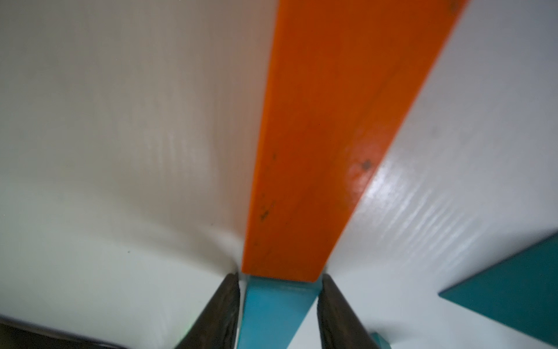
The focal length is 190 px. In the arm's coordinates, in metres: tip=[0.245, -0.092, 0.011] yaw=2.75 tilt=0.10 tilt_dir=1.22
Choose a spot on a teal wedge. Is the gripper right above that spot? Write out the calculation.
Teal wedge: pixel (507, 290)
Going straight down, the gripper lands at: (278, 283)
Gap right in the picture: about 0.098 m
Gap up in the picture: about 0.009 m (as if seen from straight overhead; perspective puts the point's pixel below the landing spot)
Picture right, in the arm's axes = (cos(yaw), sin(yaw)) = (cos(2.75), sin(2.75)) = (-0.924, 0.382)
Picture up, in the arm's axes = (-sin(yaw), cos(yaw)) = (-0.382, -0.924)
Move = gap right * picture right + gap up * picture up = 0.098 * (-0.924, 0.382) + 0.009 * (-0.382, -0.924) = (-0.094, 0.029) m
Target = tip + move = (0.245, -0.092) + (-0.094, 0.029) = (0.151, -0.063) m
Distance to move = sqrt((-0.094)^2 + 0.029^2) = 0.098 m
Lined up (within 0.02 m)? 0.098 >= 0.02, so no
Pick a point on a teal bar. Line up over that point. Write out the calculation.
Teal bar: pixel (271, 313)
Going straight down, the gripper lands at: (278, 283)
Gap right in the picture: about -0.003 m
Gap up in the picture: about -0.002 m
Picture right, in the arm's axes = (cos(yaw), sin(yaw)) = (cos(2.75), sin(2.75)) = (-0.924, 0.382)
Picture up, in the arm's axes = (-sin(yaw), cos(yaw)) = (-0.382, -0.924)
Move = gap right * picture right + gap up * picture up = -0.003 * (-0.924, 0.382) + (-0.002) * (-0.382, -0.924) = (0.004, 0.001) m
Target = tip + move = (0.245, -0.092) + (0.004, 0.001) = (0.249, -0.091) m
Distance to move = sqrt(0.004^2 + 0.001^2) = 0.004 m
Already lined up (within 0.02 m)? 0.004 < 0.02, so yes
